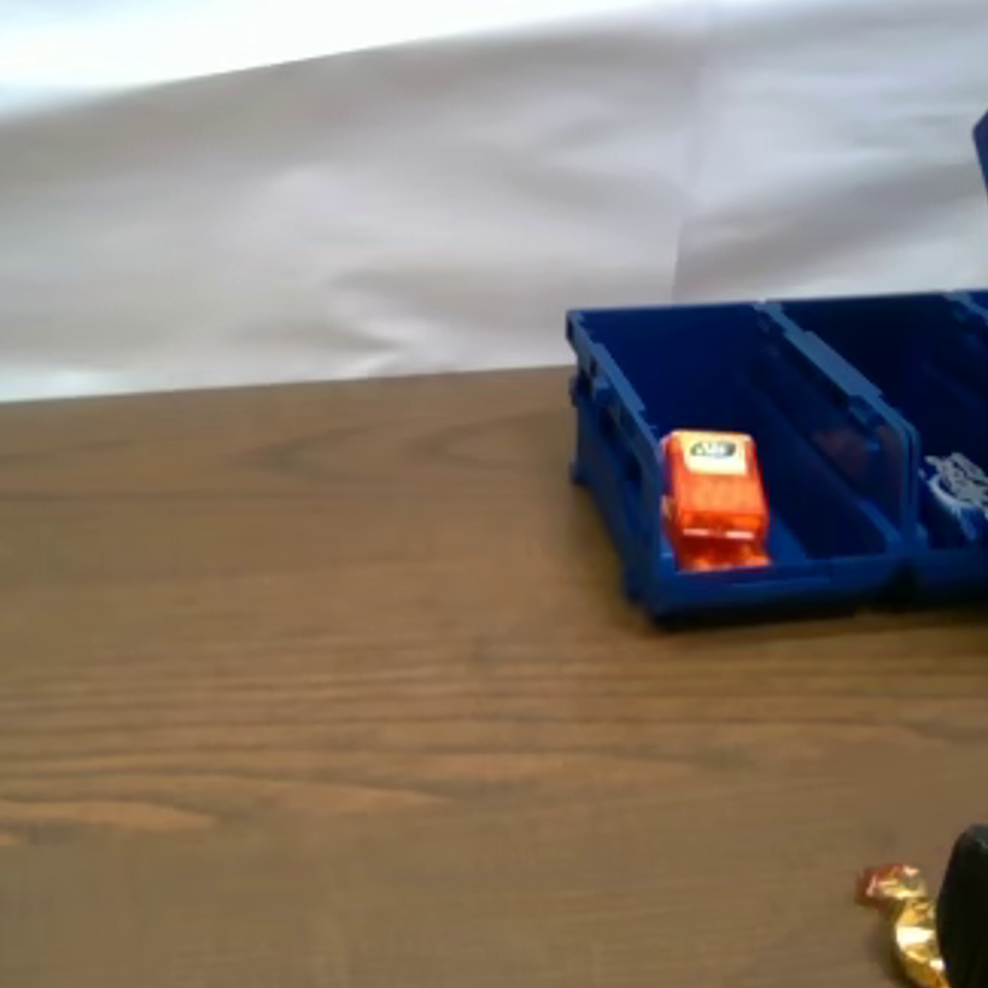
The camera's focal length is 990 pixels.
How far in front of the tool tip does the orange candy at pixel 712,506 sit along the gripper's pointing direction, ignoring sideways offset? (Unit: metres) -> roughly 0.299m
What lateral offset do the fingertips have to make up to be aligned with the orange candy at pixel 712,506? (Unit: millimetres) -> right 91mm
